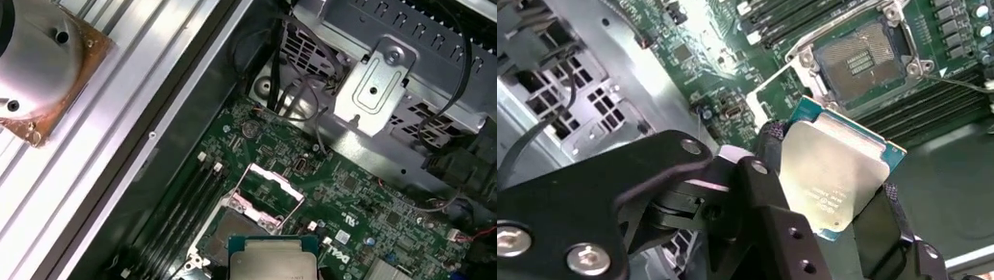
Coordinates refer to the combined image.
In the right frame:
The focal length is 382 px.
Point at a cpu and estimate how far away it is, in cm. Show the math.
Pixel: (832, 174)
Endpoints: (779, 128), (870, 199)
Apparent size = sqrt((870 - 779)**2 + (199 - 128)**2) = 115 px
Physical size ~ 4.6 cm
Distance from the camera = focal length * physical size / apparent size = 382 * 4.6 / 115 = 15.3 cm
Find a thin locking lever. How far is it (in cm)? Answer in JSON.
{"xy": [959, 81], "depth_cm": 30.4}
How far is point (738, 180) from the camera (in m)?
0.108
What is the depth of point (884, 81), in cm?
30.7
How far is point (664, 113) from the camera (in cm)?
34.8
